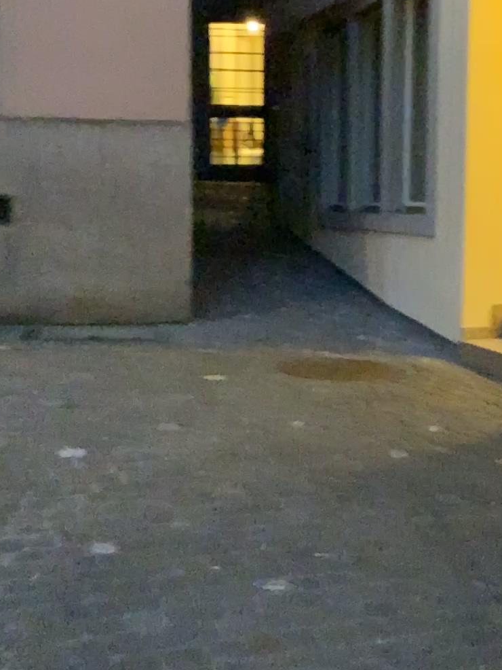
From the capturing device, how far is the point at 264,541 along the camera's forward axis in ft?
11.5

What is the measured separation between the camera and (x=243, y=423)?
472 cm

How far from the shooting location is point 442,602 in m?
3.11

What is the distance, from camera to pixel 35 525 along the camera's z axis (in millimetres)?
3540
